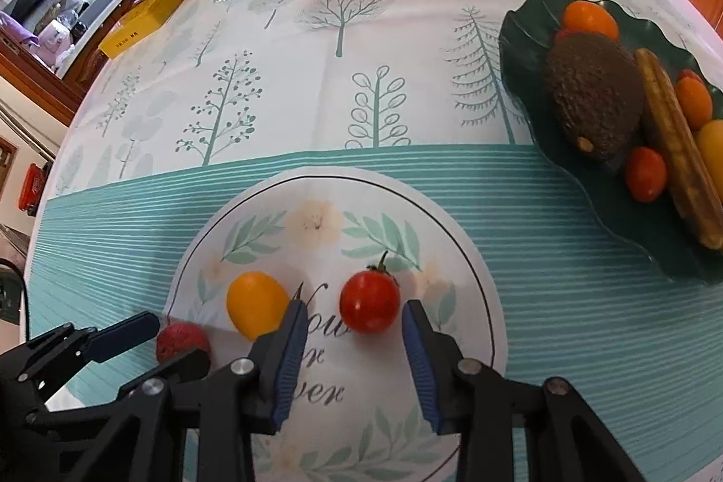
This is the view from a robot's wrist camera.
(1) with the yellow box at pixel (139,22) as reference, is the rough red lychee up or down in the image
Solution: down
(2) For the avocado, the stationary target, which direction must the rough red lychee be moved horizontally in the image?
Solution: right
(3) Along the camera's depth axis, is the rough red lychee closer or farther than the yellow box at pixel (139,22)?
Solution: closer
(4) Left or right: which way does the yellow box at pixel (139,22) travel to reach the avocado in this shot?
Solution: right
